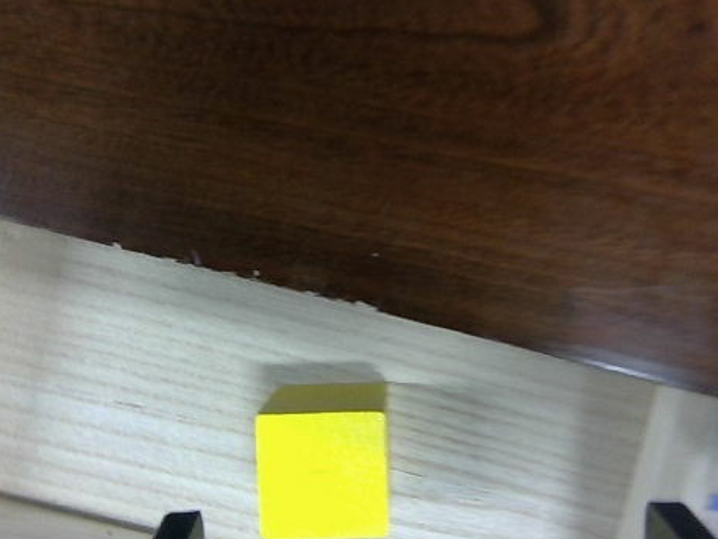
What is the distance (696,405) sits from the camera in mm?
272

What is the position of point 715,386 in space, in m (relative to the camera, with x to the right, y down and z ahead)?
(0.111, 0.037, 0.226)

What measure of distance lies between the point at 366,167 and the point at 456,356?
11.9 cm

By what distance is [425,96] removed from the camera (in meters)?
0.23

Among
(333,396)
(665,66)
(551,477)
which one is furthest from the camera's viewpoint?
(551,477)

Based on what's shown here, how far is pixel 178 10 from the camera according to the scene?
23.0cm

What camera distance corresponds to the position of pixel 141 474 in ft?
1.07

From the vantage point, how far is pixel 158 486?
327 millimetres

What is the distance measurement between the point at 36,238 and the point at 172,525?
0.22 meters

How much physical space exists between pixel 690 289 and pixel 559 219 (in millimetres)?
46

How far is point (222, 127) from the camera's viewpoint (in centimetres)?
23.1

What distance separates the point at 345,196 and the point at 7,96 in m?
0.11

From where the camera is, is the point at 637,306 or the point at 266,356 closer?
the point at 637,306

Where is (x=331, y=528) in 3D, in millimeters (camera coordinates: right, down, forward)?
(-10, 97, 273)

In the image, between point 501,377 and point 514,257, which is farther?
point 501,377

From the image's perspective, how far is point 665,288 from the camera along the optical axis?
0.23 meters

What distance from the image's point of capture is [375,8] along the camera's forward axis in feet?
0.75

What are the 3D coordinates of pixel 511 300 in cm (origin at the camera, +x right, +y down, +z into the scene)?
(4.8, 1.0, 22.8)

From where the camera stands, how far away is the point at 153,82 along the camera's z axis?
231 millimetres

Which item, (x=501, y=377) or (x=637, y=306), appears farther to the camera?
(x=501, y=377)

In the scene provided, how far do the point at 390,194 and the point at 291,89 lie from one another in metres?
0.05

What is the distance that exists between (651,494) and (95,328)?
24.6 centimetres

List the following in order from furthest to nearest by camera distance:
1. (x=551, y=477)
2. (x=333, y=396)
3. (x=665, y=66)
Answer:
(x=551, y=477) > (x=333, y=396) > (x=665, y=66)
